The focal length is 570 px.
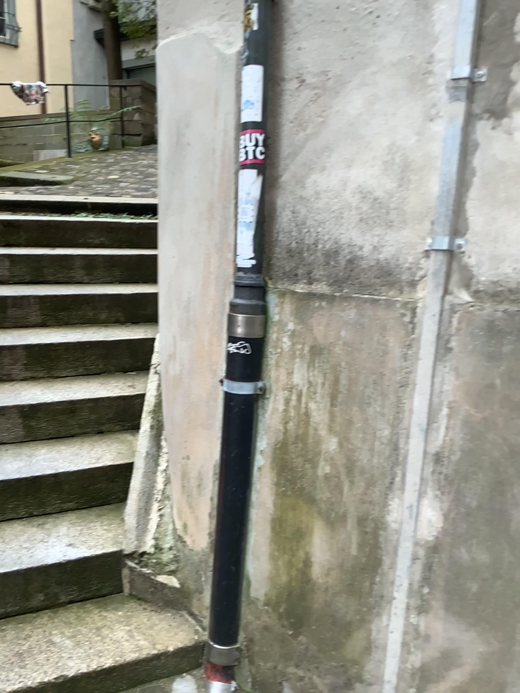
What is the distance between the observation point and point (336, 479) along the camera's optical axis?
62.7 inches

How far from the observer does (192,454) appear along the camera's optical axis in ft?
6.22

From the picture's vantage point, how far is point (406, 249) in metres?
1.47

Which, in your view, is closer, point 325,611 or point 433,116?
point 433,116

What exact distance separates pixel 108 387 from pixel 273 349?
1.23 meters

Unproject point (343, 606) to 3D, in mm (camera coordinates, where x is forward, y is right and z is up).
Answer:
(1594, 236, -742)

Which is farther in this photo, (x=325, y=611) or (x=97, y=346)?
(x=97, y=346)

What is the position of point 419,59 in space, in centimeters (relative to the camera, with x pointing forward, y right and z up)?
(143, 40, 70)

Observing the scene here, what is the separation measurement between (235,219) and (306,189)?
8.6 inches

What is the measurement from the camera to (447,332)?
140cm

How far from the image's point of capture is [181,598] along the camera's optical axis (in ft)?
6.45

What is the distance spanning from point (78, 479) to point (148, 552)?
451mm

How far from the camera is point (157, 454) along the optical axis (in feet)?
7.47

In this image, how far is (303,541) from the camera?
5.46ft

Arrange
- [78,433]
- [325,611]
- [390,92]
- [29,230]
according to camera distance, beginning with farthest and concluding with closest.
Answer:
[29,230]
[78,433]
[325,611]
[390,92]

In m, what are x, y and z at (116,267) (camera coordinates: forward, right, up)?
(3.37, -0.83, 0.42)

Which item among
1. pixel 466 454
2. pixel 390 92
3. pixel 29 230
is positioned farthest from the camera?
pixel 29 230

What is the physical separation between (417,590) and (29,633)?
4.17 ft

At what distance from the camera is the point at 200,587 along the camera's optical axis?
6.24ft

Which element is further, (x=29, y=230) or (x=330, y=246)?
(x=29, y=230)

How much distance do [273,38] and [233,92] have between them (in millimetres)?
211

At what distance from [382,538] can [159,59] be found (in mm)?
1665

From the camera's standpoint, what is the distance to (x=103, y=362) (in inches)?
113
